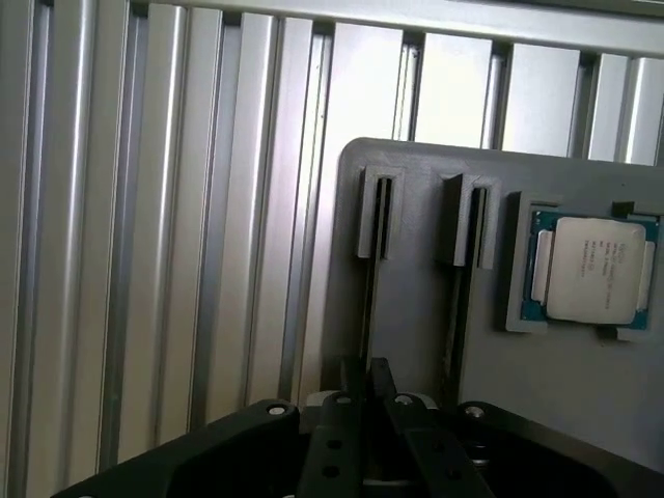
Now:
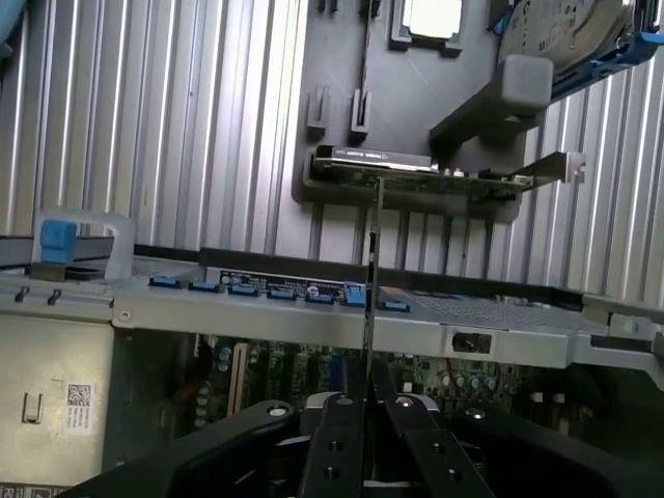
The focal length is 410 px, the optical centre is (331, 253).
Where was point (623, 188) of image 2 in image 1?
out of view
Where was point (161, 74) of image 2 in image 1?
[50, 384]
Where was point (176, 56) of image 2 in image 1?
[78, 349]
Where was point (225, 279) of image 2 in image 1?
out of view
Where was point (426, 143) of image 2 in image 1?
out of view
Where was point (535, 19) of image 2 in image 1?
out of view
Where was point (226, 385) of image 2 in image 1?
out of view
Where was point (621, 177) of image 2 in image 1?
out of view
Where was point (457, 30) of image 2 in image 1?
[644, 305]
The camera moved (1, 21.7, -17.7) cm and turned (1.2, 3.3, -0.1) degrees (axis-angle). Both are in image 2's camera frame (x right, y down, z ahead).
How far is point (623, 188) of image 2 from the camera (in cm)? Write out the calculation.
Same point in image 1: out of view, so can't triangulate
Depth ≈ 38.9 cm
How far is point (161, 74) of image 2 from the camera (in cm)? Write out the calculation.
Same point in image 1: (50, 384)
Lens distortion: small
With the camera's turn undone = (50, 384) rotated by (-1.2, -3.3, 0.1) degrees = (11, 399)
Shift in y = 399 − 74 = 325 px
Pixels from centre = 399 − 253 = 146 px
Depth = (focal length × move down − pixels from centre × move ahead) / shift = (410 × 21.7 − 146 × (-17.7)) / 325 = (8897 − (-2584.2)) / 325 = 11481.2 / 325 = 35.3 cm
